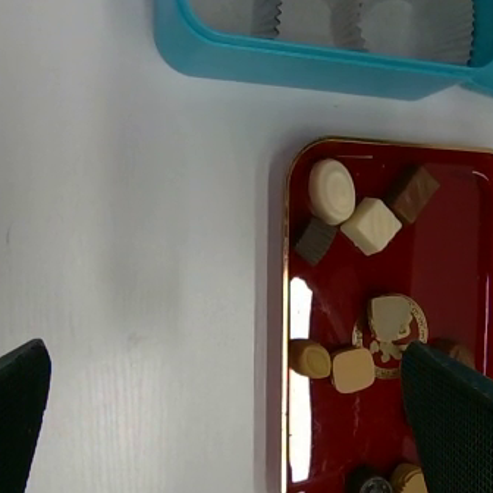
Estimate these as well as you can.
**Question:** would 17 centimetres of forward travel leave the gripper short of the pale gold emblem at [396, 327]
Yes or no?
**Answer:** no

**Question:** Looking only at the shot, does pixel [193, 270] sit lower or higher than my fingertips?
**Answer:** higher

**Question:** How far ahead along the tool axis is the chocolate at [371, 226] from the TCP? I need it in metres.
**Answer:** 0.163 metres

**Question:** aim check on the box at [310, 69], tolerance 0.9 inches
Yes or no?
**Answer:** no

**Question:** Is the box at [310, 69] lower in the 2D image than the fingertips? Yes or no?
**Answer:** no

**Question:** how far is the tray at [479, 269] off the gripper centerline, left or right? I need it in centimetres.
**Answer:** right by 16.6 centimetres

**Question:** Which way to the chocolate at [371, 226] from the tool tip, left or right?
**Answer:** right

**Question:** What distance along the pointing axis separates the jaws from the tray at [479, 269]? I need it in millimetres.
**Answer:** 172 millimetres

